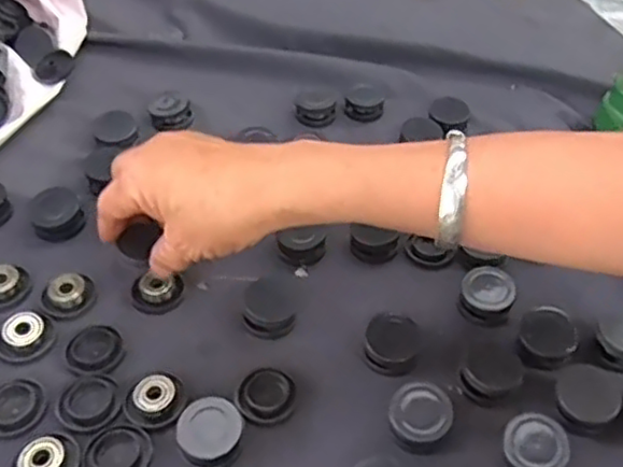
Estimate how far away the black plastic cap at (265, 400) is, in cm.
39.1
